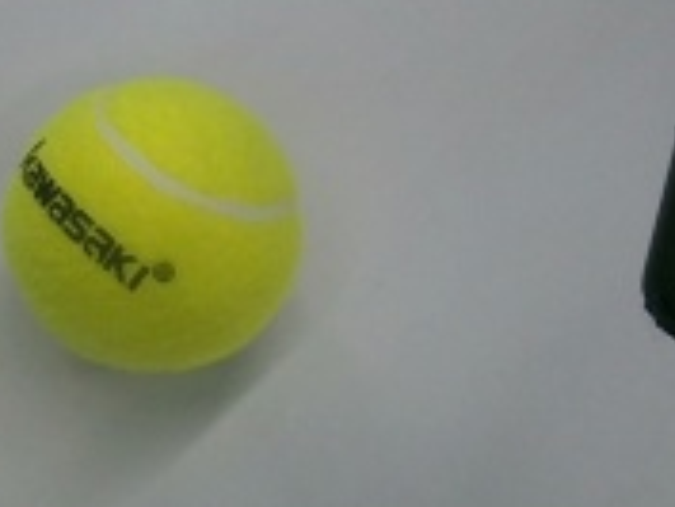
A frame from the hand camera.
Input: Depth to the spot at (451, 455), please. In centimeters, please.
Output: About 21.9 centimeters.
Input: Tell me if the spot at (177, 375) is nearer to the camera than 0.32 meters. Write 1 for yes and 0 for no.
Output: 1
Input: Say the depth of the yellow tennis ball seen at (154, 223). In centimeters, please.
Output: About 15.5 centimeters.
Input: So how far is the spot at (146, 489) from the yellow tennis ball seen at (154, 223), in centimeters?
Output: About 7.4 centimeters.
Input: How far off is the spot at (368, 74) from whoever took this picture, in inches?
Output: About 9.9 inches.
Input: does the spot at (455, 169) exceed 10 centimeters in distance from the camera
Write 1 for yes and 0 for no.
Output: 1
